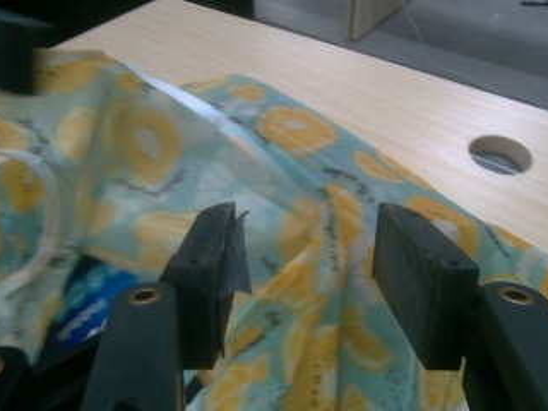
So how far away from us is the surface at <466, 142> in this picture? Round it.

roughly 33 cm

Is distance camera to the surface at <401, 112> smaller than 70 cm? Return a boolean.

true

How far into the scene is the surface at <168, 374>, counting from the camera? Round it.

roughly 5 cm

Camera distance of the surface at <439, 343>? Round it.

roughly 7 cm

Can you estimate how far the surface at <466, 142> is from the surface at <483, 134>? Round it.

roughly 2 cm

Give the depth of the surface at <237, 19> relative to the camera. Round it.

roughly 52 cm

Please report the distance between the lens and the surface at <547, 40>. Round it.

roughly 166 cm

